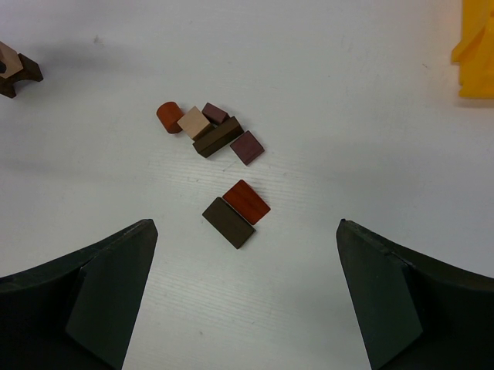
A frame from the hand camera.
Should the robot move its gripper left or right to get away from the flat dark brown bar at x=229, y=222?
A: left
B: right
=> B
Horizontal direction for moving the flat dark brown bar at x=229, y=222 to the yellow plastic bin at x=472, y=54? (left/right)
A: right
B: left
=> A
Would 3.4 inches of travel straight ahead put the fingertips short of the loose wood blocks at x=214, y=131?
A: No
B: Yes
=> B
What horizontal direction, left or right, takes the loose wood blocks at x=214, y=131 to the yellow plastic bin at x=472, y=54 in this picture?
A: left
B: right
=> B
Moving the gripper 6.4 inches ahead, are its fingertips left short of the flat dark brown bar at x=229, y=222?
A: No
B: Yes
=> A
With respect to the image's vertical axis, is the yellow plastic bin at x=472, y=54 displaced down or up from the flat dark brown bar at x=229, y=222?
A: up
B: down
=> A
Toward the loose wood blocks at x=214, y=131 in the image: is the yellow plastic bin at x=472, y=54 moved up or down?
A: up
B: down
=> B
